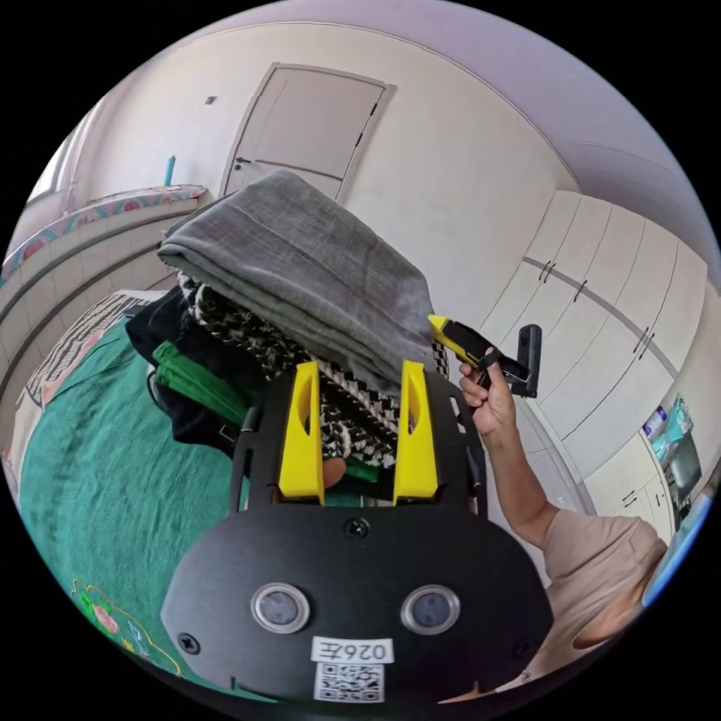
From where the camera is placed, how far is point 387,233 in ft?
7.05

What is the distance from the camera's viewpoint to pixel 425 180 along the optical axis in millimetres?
1757

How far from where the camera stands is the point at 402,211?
78.64 inches

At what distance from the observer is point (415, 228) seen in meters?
2.06

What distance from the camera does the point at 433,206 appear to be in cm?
193.5
